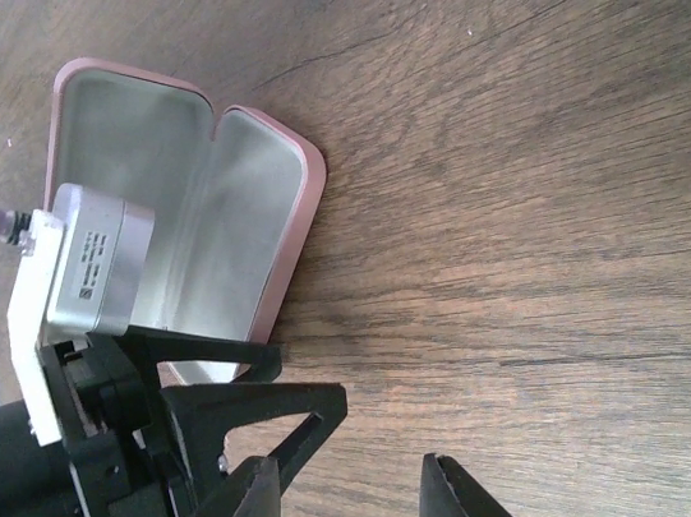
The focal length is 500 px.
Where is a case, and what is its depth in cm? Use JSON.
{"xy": [231, 184], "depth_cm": 25.3}
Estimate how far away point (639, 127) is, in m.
0.143
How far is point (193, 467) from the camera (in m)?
0.153
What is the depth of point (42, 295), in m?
0.142
